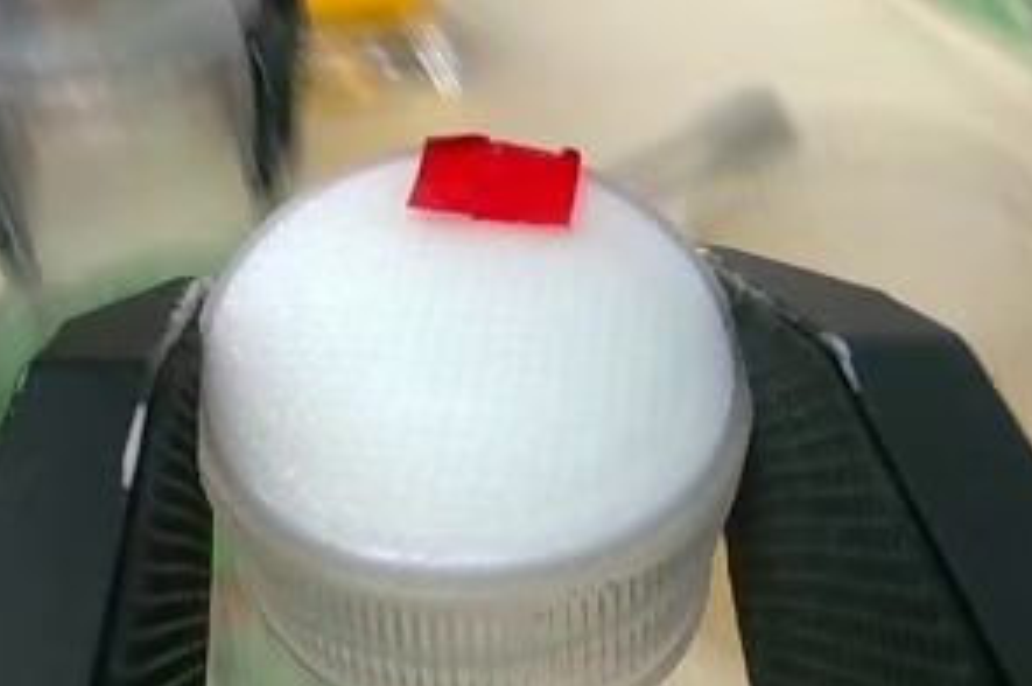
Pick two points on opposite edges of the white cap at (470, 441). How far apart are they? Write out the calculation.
True size ~ 3.4 cm
Edge pixels: (204, 441), (746, 441)
Apparent size = 746 - 204 = 542 px
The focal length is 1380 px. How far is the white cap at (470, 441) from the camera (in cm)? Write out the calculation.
Distance = focal length * true size / apparent size = 1380 * 3.4 / 542 = 8.7 cm
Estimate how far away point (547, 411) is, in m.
0.085
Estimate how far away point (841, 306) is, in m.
0.082
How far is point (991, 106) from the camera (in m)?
0.408
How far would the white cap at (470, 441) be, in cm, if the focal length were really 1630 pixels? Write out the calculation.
Distance = focal length * true size / apparent size = 1630 * 3.4 / 542 = 10.2 cm
